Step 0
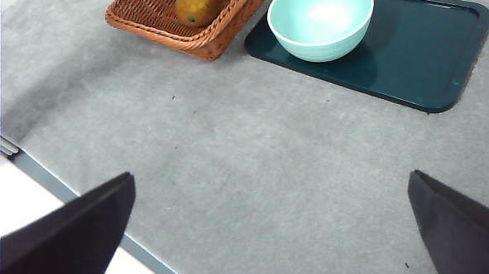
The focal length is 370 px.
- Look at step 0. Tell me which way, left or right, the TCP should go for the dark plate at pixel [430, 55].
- It's right for the dark plate at pixel [430, 55].
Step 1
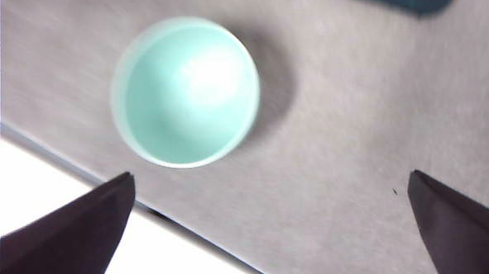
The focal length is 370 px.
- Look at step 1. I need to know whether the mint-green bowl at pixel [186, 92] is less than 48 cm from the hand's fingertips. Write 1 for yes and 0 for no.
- 1
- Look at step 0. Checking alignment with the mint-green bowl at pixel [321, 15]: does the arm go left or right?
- I'm going with right.
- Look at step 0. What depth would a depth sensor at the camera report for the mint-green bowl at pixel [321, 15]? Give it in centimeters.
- Looks like 47 cm.
